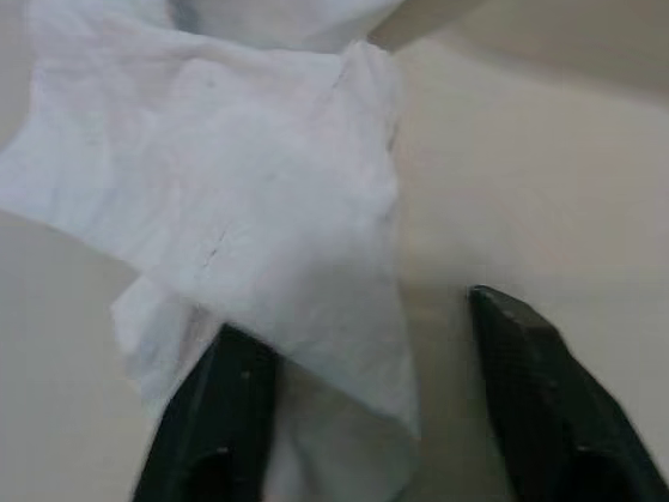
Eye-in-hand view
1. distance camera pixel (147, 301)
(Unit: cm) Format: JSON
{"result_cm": 9.4}
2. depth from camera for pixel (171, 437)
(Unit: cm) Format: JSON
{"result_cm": 6.6}
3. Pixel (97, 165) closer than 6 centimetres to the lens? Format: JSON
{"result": false}
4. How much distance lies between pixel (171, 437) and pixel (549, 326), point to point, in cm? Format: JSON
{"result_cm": 6.1}
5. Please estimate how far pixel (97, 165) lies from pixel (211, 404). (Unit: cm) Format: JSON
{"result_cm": 6.3}
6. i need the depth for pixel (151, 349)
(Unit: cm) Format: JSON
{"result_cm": 9.1}
